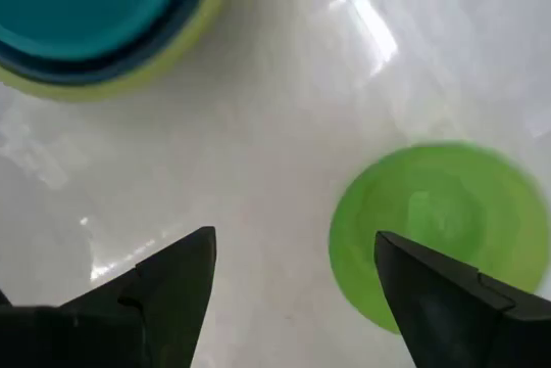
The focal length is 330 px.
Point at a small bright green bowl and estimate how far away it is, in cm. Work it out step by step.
Location: (444, 230)
Endpoints: (331, 263), (542, 197)
Apparent size = √((542 - 331)² + (263 - 197)²) = 221 px
True size ≈ 13.0 cm
Distance from the camera = focal length × true size / apparent size = 330 × 13.0 / 221 = 19.4 cm
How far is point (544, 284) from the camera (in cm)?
19.8
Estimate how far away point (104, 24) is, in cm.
15.3
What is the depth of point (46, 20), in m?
0.16
